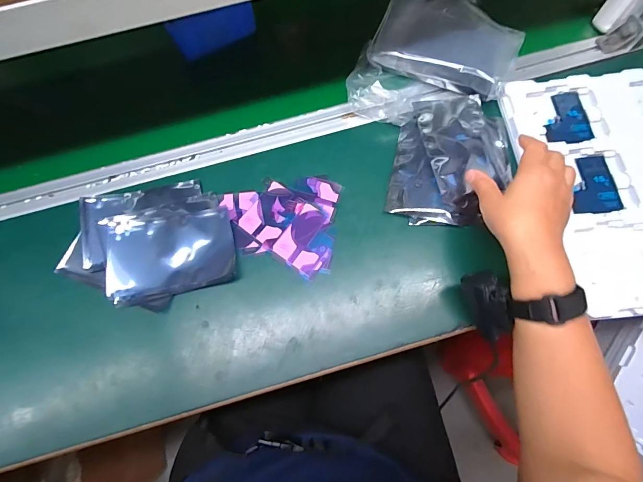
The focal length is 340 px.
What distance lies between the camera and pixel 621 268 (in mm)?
383

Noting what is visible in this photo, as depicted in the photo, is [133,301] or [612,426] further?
[133,301]

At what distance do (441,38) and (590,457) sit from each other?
49.5cm

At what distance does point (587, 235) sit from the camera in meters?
0.39

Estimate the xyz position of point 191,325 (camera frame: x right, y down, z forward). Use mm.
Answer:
(-154, 99, 396)

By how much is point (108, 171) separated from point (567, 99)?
63.7 centimetres

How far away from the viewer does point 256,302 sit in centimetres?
39.9

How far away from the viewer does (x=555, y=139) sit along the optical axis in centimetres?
44.2

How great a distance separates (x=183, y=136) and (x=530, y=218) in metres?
0.51

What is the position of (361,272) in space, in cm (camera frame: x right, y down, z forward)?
(4.9, 3.8, 40.4)

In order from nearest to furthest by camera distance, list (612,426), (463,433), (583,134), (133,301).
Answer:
1. (612,426)
2. (133,301)
3. (583,134)
4. (463,433)

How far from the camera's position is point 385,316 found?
0.39 meters

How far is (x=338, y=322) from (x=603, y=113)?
1.445 ft

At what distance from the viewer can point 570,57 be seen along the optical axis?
50.2 cm

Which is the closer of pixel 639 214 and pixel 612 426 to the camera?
pixel 612 426

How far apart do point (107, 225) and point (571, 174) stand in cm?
52.2

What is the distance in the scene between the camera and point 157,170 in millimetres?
462

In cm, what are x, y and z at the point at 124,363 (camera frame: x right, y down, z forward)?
(-42.3, 26.4, 72.3)

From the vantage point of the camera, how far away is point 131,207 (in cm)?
41.9

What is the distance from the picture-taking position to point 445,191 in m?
0.42

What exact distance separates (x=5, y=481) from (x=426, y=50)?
1.23 metres

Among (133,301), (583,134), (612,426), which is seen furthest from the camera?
(583,134)

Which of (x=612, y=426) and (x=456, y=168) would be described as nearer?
(x=612, y=426)
